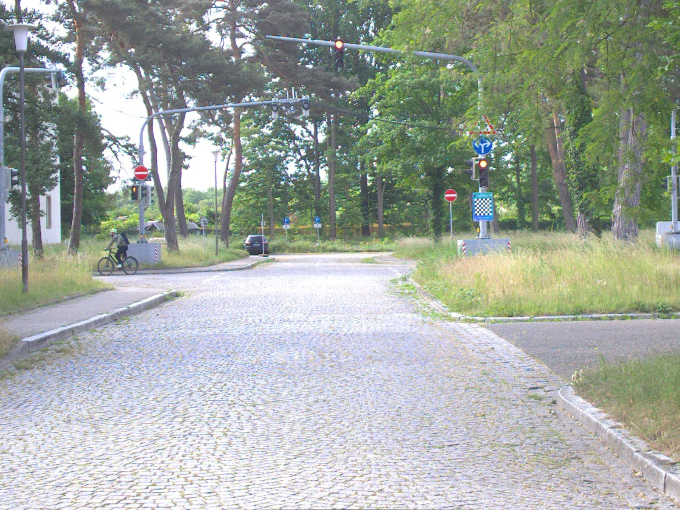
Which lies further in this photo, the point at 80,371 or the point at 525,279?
the point at 525,279

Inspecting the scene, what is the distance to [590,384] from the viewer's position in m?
13.0

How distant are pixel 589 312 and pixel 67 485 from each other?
16.3 m

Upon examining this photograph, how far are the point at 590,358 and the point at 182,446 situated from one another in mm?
7587

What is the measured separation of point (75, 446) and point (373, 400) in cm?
330

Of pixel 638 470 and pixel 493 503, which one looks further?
pixel 638 470

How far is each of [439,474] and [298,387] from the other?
4.80 m

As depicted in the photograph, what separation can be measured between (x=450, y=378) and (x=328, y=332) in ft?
19.5

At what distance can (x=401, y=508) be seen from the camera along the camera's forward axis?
7.97m

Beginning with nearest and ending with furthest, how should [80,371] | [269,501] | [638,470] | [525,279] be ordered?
[269,501], [638,470], [80,371], [525,279]

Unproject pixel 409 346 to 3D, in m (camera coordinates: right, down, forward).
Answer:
(0.90, 1.17, 18.82)

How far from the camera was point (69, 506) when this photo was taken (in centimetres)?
816

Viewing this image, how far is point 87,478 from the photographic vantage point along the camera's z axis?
895cm

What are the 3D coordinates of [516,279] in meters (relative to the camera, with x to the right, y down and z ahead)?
(3.28, 0.46, 27.13)

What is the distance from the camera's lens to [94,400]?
13.2 meters

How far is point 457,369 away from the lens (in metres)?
15.7

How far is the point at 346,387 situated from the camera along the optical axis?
546 inches

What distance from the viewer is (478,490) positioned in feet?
28.2

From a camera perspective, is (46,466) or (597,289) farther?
(597,289)

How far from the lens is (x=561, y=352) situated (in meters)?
17.5

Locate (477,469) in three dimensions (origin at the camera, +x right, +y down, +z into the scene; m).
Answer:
(0.88, 1.35, 9.27)

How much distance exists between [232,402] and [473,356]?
5.47m

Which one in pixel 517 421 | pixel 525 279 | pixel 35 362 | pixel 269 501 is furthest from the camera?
pixel 525 279
